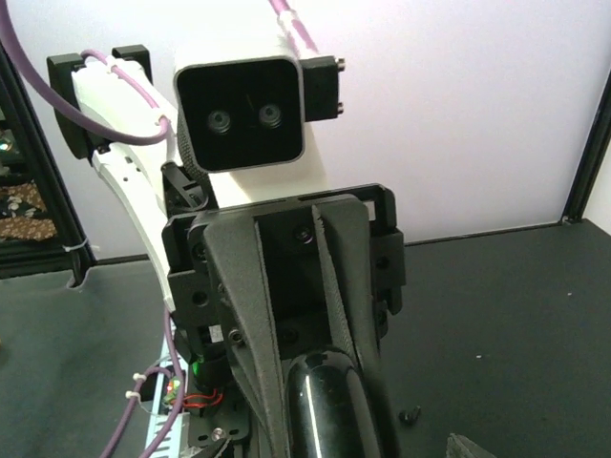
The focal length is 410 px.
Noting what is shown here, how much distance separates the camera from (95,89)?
0.385m

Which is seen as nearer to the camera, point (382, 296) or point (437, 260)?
point (382, 296)

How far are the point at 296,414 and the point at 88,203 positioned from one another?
2.395 ft

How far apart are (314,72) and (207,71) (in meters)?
0.040

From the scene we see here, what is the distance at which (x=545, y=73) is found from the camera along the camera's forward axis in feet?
2.348

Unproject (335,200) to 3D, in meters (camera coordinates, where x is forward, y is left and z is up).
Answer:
(0.160, -0.012, 0.011)

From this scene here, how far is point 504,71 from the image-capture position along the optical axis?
0.703 m

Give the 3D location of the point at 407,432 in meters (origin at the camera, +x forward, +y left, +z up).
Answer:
(0.475, -0.120, -0.239)

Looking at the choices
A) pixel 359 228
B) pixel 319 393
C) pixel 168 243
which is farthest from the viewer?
pixel 168 243

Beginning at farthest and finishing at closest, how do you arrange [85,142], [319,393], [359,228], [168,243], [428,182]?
[428,182]
[85,142]
[168,243]
[359,228]
[319,393]

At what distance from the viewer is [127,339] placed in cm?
62.2

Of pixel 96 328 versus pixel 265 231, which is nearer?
pixel 265 231

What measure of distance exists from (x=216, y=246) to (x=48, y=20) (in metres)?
0.621

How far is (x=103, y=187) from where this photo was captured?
2.352 feet

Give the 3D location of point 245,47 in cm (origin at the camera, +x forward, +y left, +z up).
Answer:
(13.9, 2.0, 6.1)

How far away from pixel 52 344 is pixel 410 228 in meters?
0.657

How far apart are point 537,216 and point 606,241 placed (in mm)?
144

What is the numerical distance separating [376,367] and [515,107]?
768 mm

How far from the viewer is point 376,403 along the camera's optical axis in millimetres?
116

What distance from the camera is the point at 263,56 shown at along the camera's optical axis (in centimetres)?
13.5

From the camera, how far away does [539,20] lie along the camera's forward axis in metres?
0.665

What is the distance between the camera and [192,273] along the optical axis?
171 millimetres

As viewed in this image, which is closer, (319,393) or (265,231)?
(319,393)
